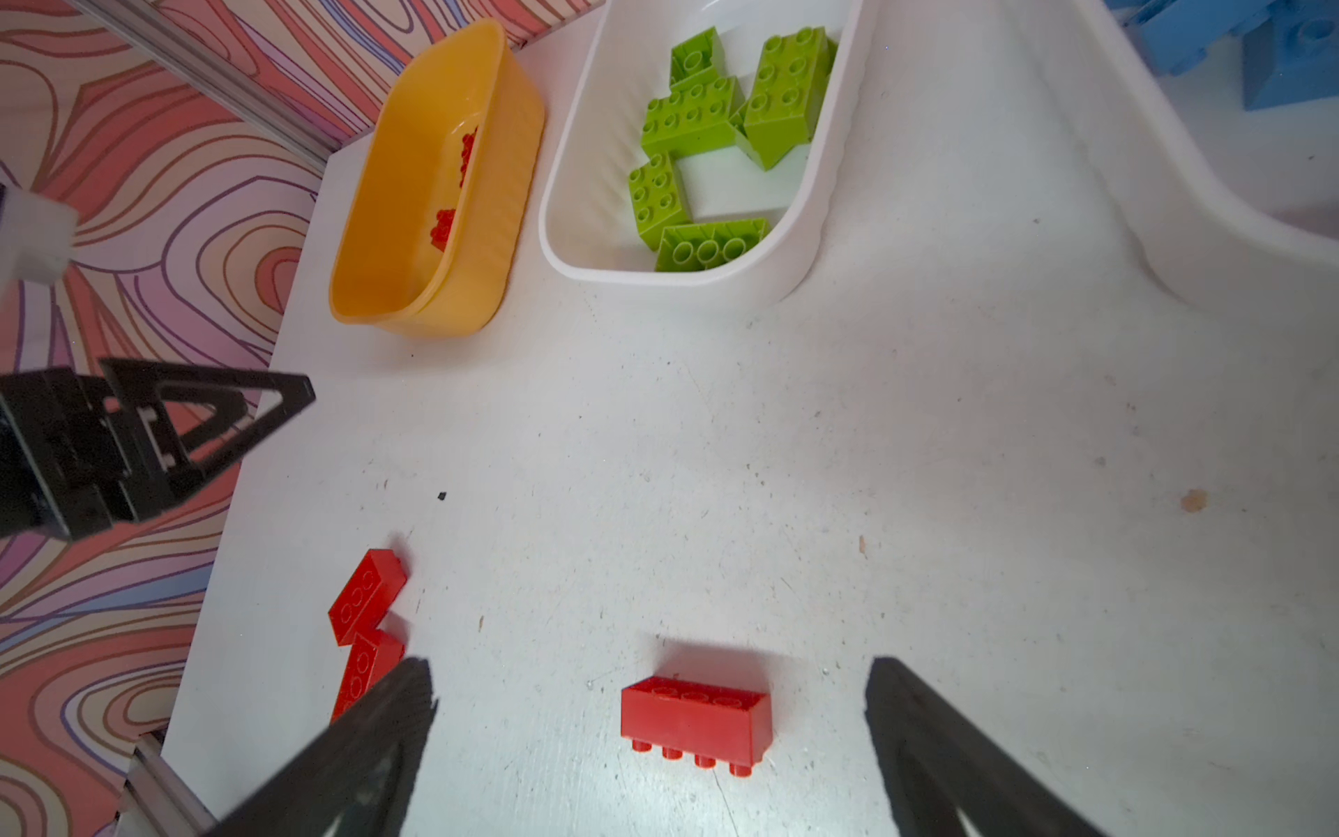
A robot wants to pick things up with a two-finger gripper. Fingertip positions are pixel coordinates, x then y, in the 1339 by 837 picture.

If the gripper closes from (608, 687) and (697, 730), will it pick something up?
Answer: No

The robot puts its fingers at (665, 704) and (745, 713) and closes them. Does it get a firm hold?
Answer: No

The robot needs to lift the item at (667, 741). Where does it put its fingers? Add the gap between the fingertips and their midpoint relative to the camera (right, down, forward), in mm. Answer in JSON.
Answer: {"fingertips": [[702, 661], [704, 776]], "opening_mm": 46, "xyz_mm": [29, 135, 225]}

